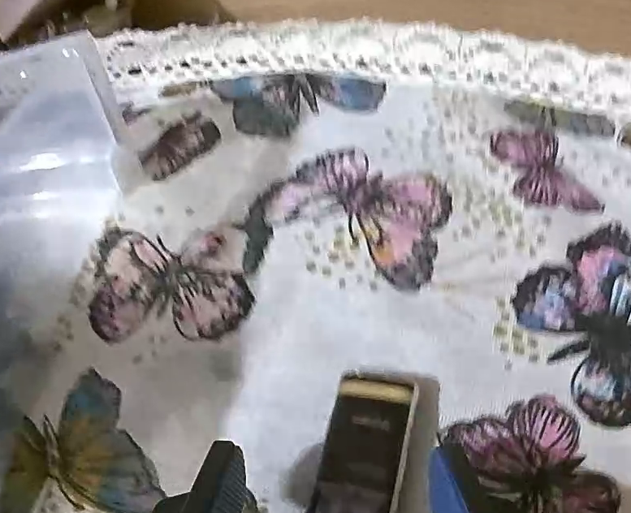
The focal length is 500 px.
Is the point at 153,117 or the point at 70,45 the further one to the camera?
the point at 153,117

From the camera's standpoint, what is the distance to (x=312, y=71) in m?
0.251

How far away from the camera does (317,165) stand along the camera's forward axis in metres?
0.212

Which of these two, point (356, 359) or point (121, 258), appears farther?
point (121, 258)

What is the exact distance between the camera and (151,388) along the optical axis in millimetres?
153

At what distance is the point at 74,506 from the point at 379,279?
12.6cm

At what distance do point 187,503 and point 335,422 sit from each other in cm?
5.7

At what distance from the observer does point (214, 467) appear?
9.6 cm

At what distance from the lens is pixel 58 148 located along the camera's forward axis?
0.217 meters

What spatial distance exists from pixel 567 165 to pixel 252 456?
0.562 feet

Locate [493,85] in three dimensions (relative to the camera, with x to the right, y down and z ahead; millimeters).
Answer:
(87, -88, 230)

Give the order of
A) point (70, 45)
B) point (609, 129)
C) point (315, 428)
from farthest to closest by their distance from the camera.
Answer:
point (609, 129) → point (70, 45) → point (315, 428)

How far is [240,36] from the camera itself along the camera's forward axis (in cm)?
25.5

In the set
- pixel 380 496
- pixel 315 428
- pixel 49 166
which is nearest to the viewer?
pixel 380 496

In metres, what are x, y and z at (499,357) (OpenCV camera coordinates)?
(0.057, 0.030, 0.145)

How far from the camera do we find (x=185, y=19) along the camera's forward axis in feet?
1.101

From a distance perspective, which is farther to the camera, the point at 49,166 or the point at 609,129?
the point at 49,166

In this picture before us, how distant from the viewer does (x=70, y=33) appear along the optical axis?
0.268m

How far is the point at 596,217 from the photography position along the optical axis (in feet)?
0.577

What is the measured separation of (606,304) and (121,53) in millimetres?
272

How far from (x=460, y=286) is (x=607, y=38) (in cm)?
23.5

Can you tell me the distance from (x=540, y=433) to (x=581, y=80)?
7.12 inches

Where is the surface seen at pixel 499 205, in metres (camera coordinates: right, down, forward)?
(0.070, -0.021, 0.184)
